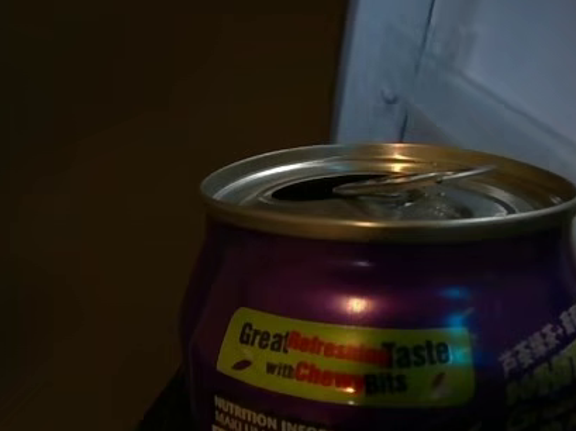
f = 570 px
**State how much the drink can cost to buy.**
The photo can't show its price.

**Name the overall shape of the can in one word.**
Cylinder

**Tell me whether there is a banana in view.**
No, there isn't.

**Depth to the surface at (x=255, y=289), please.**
0.060 m

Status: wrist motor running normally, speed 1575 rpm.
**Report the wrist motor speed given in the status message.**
1575 rpm

